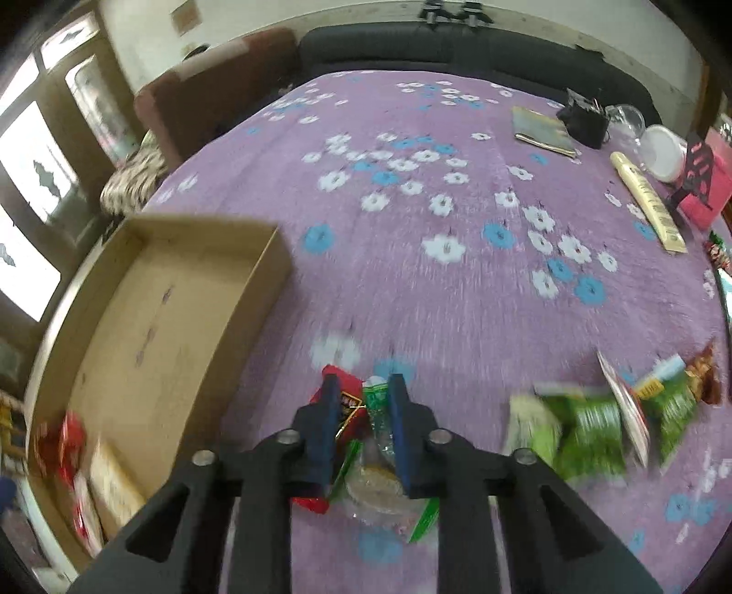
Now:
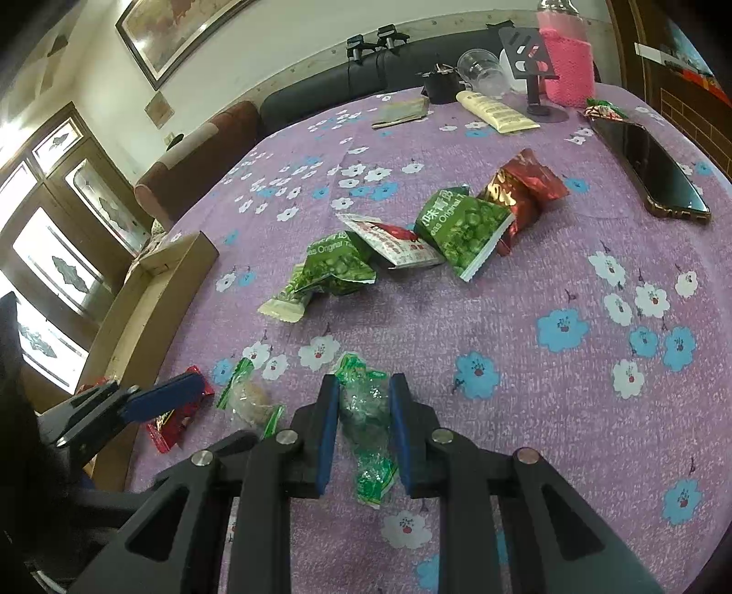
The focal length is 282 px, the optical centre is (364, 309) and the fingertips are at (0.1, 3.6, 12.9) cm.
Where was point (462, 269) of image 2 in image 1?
[664, 462]
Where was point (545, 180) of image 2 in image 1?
[713, 380]
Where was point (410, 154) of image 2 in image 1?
[600, 233]
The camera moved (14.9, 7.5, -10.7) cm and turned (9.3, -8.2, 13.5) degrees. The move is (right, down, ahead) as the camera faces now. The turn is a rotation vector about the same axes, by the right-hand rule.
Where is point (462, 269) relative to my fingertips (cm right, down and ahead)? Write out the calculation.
In image 1: (664, 462)
Lens distortion: too large to triangulate
Estimated depth: about 13.7 cm
Right of the camera: about 5.0 cm
Down from the camera: about -2.0 cm
From the fingertips = (right, down, depth) - fingertips = (5.0, -2.0, 13.7) - (0.1, 3.6, 12.9) = (4.9, -5.6, 0.8) cm
Between the fingers? no
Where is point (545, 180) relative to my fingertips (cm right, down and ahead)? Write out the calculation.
In image 1: (713, 380)
Lens distortion: too large to triangulate
Estimated depth: about 12.8 cm
Right of the camera: about 10.6 cm
Down from the camera: about -7.6 cm
From the fingertips = (right, down, depth) - fingertips = (10.6, -7.6, 12.8) - (0.1, 3.6, 12.9) = (10.5, -11.2, -0.1) cm
Between the fingers? no
